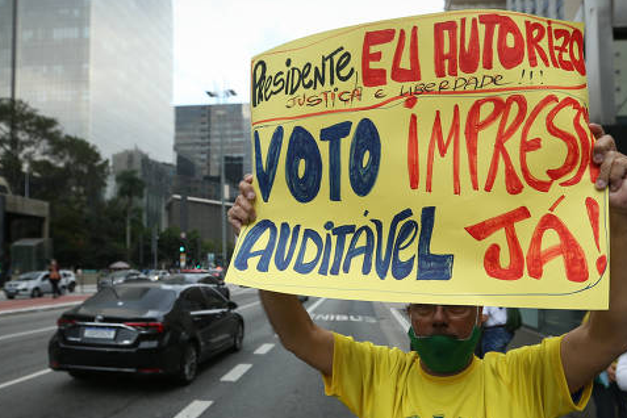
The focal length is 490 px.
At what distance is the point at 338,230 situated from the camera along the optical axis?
1611mm

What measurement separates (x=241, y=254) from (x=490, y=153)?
878mm

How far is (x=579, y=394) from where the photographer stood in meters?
1.52

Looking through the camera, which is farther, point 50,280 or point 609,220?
point 50,280

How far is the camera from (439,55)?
1.57 m

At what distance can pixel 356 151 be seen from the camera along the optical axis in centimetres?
163

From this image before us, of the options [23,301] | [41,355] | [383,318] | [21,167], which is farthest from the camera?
[21,167]

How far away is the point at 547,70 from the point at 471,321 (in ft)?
2.62

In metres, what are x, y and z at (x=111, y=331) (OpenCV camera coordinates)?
(-2.87, 1.76, 6.86)

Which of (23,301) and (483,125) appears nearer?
(483,125)

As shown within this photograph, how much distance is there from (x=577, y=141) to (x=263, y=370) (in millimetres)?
7934

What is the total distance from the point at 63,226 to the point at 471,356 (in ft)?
212

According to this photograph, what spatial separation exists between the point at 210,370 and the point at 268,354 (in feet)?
6.00

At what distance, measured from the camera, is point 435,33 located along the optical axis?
1.58 m

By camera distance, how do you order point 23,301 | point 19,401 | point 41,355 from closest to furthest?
point 19,401, point 41,355, point 23,301

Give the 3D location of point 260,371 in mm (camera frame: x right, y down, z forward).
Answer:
(-927, 2884, 8417)

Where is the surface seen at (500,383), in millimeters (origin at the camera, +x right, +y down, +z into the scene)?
(623, 580, 1555)

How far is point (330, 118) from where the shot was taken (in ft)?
5.50

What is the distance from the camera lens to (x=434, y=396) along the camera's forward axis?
1565 mm

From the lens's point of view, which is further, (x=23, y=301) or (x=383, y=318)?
(x=23, y=301)

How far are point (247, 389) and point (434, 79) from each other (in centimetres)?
647

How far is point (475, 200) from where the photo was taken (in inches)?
57.1

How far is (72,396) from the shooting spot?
651 centimetres
